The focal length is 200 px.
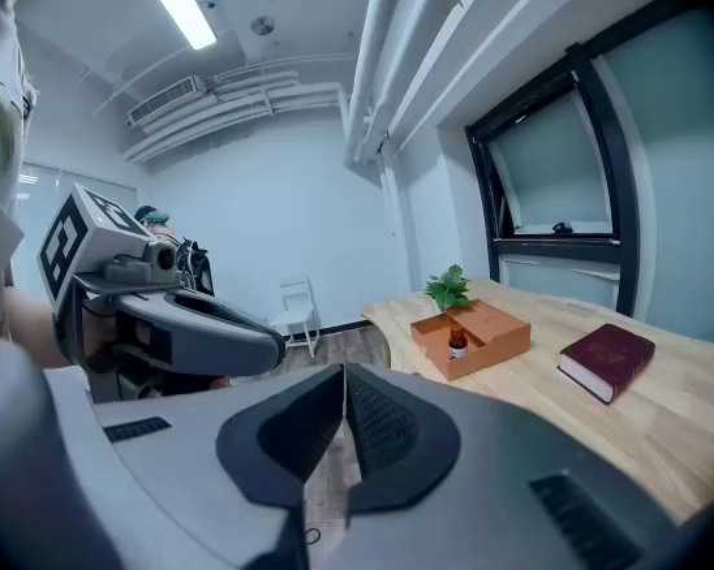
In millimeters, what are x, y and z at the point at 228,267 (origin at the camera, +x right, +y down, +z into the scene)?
(-1579, -198, 2139)

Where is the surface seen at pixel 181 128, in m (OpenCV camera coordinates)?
(-1.955, -1.735, 1.315)

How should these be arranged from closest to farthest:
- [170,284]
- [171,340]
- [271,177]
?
[171,340] → [170,284] → [271,177]

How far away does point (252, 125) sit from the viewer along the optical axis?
183.5cm

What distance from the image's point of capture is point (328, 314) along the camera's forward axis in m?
2.401

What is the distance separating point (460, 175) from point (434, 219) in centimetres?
42.0

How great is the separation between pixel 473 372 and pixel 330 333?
218.0cm

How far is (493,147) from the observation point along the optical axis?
1.067 metres

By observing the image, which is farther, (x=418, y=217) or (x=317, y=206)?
(x=317, y=206)

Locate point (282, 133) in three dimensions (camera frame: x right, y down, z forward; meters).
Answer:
(-0.905, -1.860, 1.914)

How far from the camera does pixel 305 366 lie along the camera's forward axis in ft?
6.083

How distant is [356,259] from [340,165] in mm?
1151

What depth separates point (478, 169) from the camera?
115.7 cm

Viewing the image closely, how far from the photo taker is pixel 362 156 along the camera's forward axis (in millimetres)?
1952

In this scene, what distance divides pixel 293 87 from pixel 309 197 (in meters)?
1.230

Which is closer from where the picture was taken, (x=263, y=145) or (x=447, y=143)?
(x=447, y=143)

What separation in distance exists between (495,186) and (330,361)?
206.5 centimetres

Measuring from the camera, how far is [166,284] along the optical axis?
115mm

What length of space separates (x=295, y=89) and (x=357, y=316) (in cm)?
269.5

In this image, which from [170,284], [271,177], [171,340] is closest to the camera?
[171,340]

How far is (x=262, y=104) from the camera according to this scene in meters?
1.500

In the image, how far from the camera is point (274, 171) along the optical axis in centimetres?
200.0
